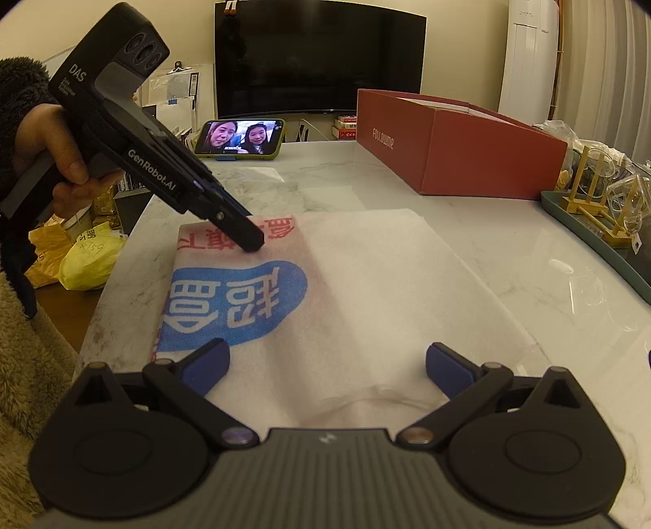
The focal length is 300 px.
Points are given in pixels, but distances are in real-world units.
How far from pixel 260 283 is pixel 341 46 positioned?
1715 mm

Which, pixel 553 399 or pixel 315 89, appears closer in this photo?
pixel 553 399

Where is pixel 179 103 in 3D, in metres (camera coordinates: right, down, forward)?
(-0.806, -0.938, 1.308)

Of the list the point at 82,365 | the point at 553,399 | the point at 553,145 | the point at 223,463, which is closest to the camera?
the point at 223,463

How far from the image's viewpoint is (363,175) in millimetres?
382

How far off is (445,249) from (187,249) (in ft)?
0.60

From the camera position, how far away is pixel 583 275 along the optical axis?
0.23m

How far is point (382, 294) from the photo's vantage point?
167 mm

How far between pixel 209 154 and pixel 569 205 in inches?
22.26

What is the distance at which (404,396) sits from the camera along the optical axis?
0.12 meters

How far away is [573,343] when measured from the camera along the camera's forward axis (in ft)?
0.54

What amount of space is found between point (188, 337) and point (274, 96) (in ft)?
5.51

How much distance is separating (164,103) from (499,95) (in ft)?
7.42

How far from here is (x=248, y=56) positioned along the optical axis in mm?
1267

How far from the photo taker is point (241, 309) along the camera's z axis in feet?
0.57

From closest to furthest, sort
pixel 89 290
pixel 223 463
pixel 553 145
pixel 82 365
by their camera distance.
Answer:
pixel 223 463
pixel 82 365
pixel 553 145
pixel 89 290

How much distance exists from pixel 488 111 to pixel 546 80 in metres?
1.71

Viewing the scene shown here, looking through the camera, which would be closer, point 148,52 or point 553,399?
point 553,399

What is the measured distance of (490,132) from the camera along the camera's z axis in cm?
29.4

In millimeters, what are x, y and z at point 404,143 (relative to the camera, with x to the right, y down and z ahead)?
(97, -169, 351)

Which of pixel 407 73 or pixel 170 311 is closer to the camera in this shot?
pixel 170 311

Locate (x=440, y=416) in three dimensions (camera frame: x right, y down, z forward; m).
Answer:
(0.027, 0.033, 0.063)

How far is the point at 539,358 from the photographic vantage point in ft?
0.51
